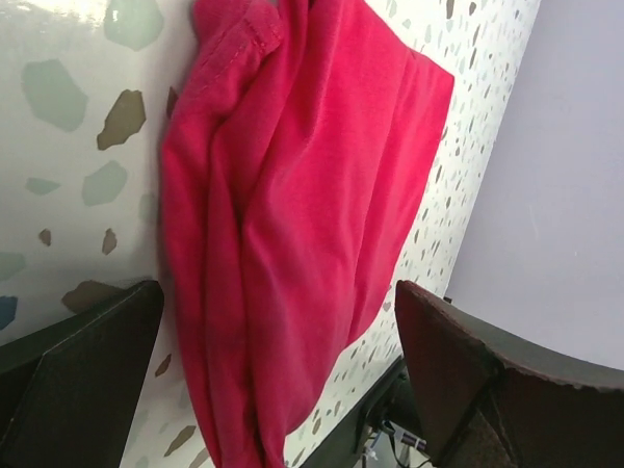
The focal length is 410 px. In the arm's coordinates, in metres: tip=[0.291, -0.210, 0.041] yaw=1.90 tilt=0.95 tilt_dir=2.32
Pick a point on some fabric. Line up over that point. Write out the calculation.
Fabric: at (302, 143)
Spot straight below the gripper: (275, 288)
Error right in the picture ≈ 0.018 m
Error up in the picture ≈ 0.050 m
Picture right, in the arm's axes = (cos(yaw), sin(yaw)) = (cos(1.90), sin(1.90)) = (-0.323, 0.946)
Picture up, in the arm's axes = (-sin(yaw), cos(yaw)) = (-0.946, -0.323)
Move = error right · picture right + error up · picture up = 0.018 · (-0.323, 0.946) + 0.050 · (-0.946, -0.323) = (-0.053, 0.001) m
Target = tip + move = (0.291, -0.210) + (-0.053, 0.001) = (0.238, -0.209) m
Distance to move = √((-0.053)² + 0.001²) = 0.053 m
Lined up before the move (within 0.02 m)? 0.053 ≥ 0.02, so no
